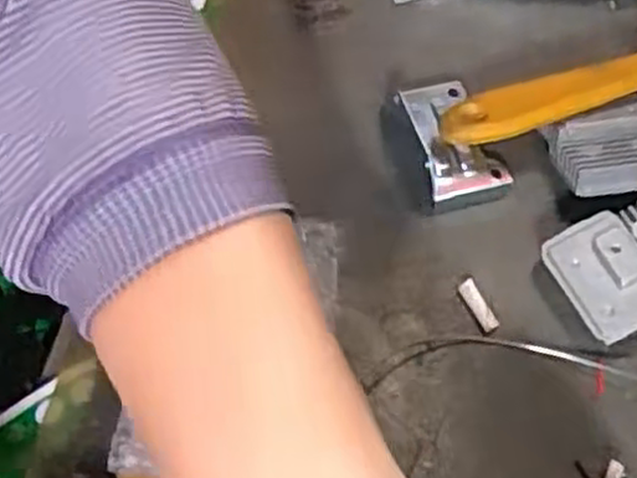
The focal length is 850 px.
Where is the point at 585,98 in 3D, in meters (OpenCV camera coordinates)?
(0.111, -0.058, 0.345)

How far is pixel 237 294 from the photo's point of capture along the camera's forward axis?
0.689 ft

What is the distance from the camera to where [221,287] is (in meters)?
0.210

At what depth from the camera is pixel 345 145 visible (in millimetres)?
364

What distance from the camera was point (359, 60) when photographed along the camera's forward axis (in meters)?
0.388

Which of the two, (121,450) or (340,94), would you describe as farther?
(340,94)

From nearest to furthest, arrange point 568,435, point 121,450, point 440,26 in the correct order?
point 121,450
point 568,435
point 440,26

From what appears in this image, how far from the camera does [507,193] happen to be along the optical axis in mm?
349

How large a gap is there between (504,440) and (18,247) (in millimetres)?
175

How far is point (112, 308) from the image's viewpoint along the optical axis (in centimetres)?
21.9

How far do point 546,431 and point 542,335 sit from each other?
0.121 feet

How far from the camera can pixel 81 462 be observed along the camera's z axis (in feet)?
0.936

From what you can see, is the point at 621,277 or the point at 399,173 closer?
the point at 621,277

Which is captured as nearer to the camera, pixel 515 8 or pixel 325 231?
pixel 325 231

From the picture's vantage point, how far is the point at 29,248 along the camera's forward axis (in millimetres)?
231

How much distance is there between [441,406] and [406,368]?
0.019m

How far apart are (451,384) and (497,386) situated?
0.017 meters

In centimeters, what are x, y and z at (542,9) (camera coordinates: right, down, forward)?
(11.0, -11.3, 40.9)

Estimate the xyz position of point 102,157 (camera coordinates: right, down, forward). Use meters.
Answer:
(-0.056, -0.021, 0.220)

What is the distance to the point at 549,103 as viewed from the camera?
34.1cm

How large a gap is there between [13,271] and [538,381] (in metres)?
0.185

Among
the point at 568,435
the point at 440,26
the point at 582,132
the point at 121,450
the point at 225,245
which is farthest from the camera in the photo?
the point at 440,26

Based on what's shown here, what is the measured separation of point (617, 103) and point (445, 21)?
9.4cm
